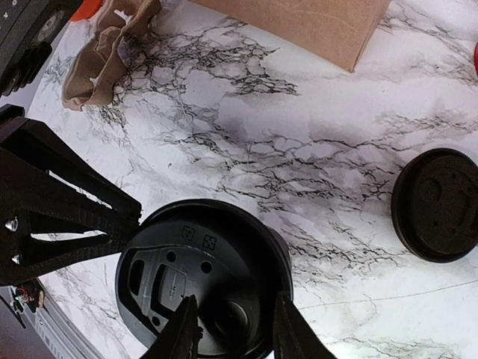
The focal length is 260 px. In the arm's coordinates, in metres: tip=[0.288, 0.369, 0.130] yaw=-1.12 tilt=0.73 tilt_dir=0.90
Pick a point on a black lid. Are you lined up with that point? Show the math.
Black lid: at (435, 191)
Where the gripper would land if it went straight down: (235, 307)
Offset right in the image ~ 0.122 m
Offset up in the image ~ 0.050 m
Image right, in the arm's axes = (cos(yaw), sin(yaw)) = (cos(-1.12), sin(-1.12)) = (0.436, -0.900)
Image up, in the arm's axes = (-sin(yaw), cos(yaw)) = (0.900, 0.436)
Move = offset right * image right + offset up * image up = 0.122 * (0.436, -0.900) + 0.050 * (0.900, 0.436) = (0.098, -0.088) m
New position = tip + move = (0.288, 0.369) + (0.098, -0.088) = (0.386, 0.281) m
Length of the move = sqrt(0.098**2 + (-0.088)**2) = 0.132 m
Lined up (within 0.02 m)? 0.132 >= 0.02, so no
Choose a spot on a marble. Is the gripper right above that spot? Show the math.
Marble: at (225, 112)
Where the gripper would land if it went straight down: (235, 307)
Offset right in the image ~ -0.053 m
Offset up in the image ~ 0.141 m
Image right, in the arm's axes = (cos(yaw), sin(yaw)) = (cos(-1.12), sin(-1.12)) = (0.436, -0.900)
Image up, in the arm's axes = (-sin(yaw), cos(yaw)) = (0.900, 0.436)
Move = offset right * image right + offset up * image up = -0.053 * (0.436, -0.900) + 0.141 * (0.900, 0.436) = (0.104, 0.109) m
New position = tip + move = (0.288, 0.369) + (0.104, 0.109) = (0.392, 0.478) m
Length of the move = sqrt(0.104**2 + 0.109**2) = 0.151 m
Lined up (within 0.02 m)? 0.151 >= 0.02, so no
